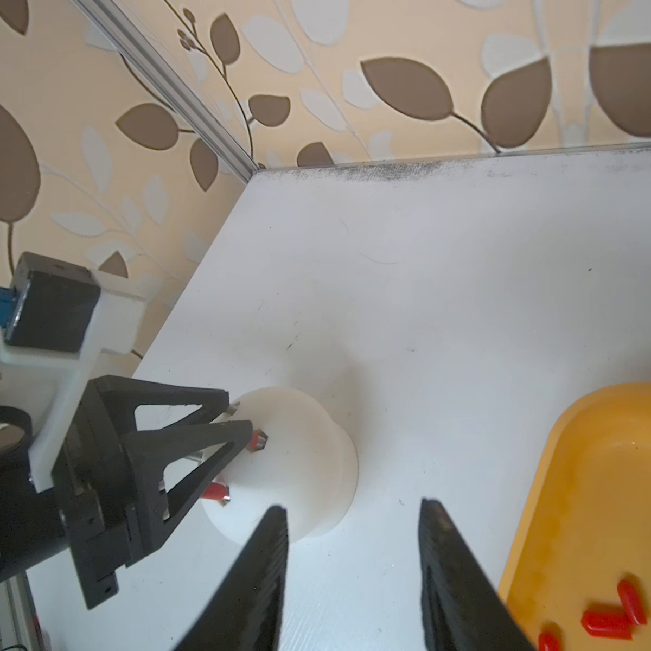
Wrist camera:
How far in the gripper's pointing direction does the dome seen at (302, 451) lie beyond the fingertips?
5.6 in
How far apart are the jaw tips and the bare grey screw seen at (233, 407)?
8.4 in
Along the gripper's forward direction, how far do the fingertips have left to the tray seen at (546, 478)?
3.7 in
